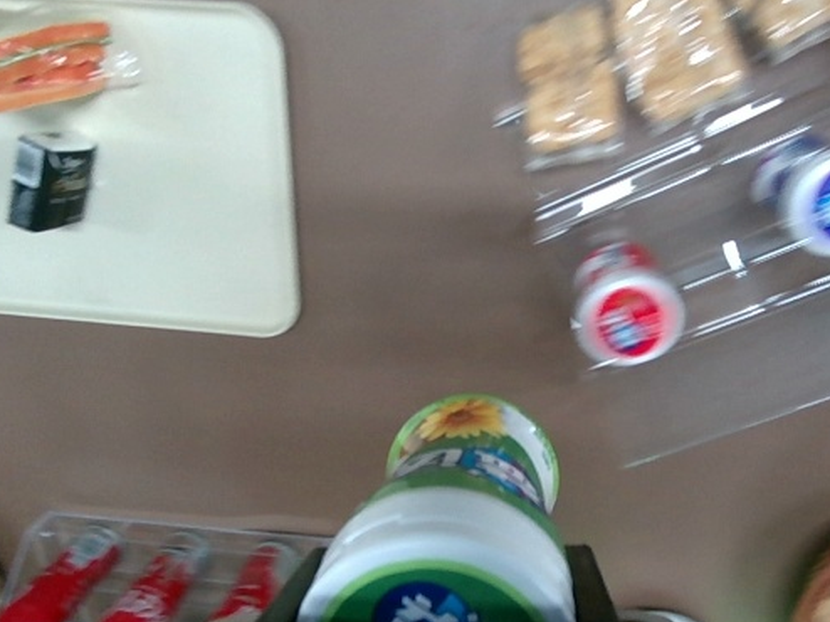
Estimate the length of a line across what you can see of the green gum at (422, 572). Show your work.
True size ≈ 4.8 cm
Opposite edges: (318, 572), (570, 572)
Size in the image = 570 - 318 = 252 px
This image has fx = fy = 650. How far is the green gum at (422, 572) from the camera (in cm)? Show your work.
Distance from the camera = focal length * true size / size in the image = 650 * 4.8 / 252 = 12.4 cm
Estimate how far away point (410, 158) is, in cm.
51.6
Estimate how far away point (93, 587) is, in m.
0.651
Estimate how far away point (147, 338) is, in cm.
60.1
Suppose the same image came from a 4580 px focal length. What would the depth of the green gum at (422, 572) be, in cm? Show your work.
Distance from the camera = focal length * true size / size in the image = 4580 * 4.8 / 252 = 87.2 cm
